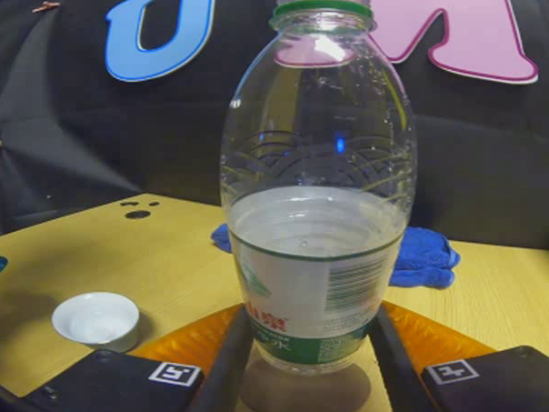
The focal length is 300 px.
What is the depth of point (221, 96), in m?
0.623
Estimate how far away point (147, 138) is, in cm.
63.3
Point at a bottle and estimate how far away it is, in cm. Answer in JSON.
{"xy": [319, 157], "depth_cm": 8.1}
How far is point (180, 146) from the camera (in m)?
0.662
